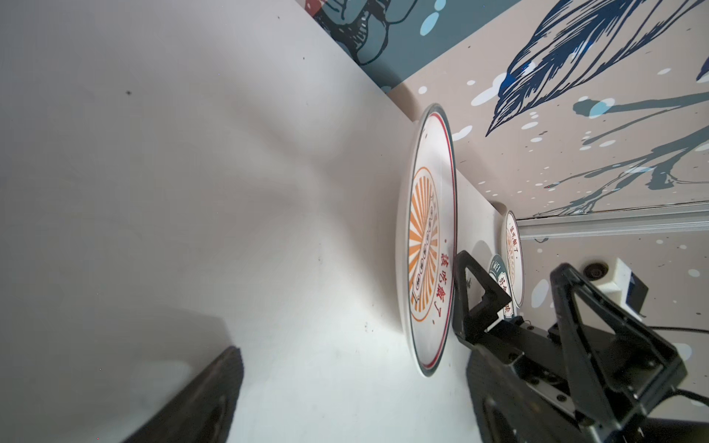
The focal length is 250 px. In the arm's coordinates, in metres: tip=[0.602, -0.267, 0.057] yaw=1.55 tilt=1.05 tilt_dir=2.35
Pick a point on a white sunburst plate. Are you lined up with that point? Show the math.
White sunburst plate: pixel (427, 216)
Where the gripper would land if lowered straight down: (290, 343)
Error right in the picture: about 0.128 m
Error up in the picture: about 0.075 m
Picture right, in the arm's axes = (cos(yaw), sin(yaw)) = (cos(1.55), sin(1.55)) = (0.021, 1.000)
Picture up, in the arm's axes = (-sin(yaw), cos(yaw)) = (-1.000, 0.021)
Move = error right * picture right + error up * picture up = 0.128 * (0.021, 1.000) + 0.075 * (-1.000, 0.021) = (-0.072, 0.130) m
New position = tip + move = (0.602, -0.267) + (-0.072, 0.130) = (0.530, -0.137) m
Distance to move = sqrt((-0.072)^2 + 0.130^2) = 0.149 m
Lined up (within 0.02 m)? 0.149 >= 0.02, so no
